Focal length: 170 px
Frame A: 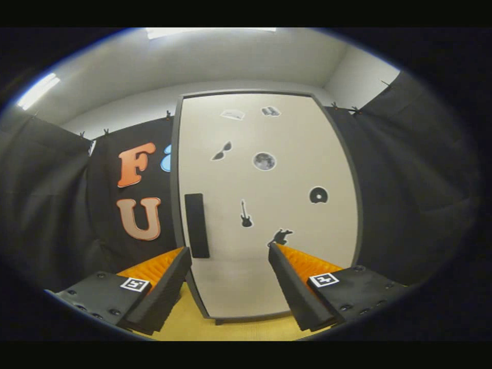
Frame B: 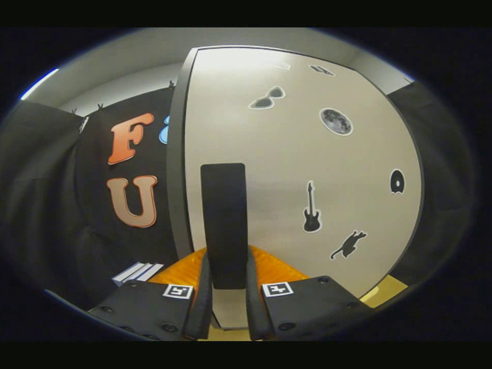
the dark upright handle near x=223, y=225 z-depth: 11cm.
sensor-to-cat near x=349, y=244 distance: 16cm.
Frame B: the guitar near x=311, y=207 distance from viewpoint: 16cm.
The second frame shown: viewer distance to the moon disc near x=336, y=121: 17cm.
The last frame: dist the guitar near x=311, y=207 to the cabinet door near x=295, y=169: 5cm.
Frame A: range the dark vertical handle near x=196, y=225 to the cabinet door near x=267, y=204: 13cm.
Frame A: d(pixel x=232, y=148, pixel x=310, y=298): 30cm.
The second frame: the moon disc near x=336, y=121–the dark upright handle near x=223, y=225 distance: 18cm.
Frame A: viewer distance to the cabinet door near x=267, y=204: 30cm.
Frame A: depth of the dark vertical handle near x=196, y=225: 27cm.
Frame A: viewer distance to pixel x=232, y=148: 32cm.
